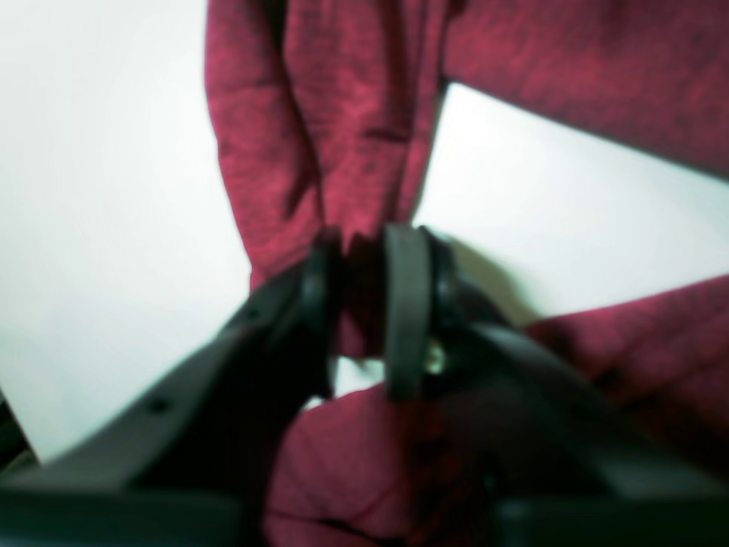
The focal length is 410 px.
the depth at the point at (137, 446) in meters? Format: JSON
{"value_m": 0.054}
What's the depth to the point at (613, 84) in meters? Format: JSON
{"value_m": 0.086}
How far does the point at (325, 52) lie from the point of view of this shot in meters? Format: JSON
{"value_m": 0.108}
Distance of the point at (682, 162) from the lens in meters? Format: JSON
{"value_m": 0.084}
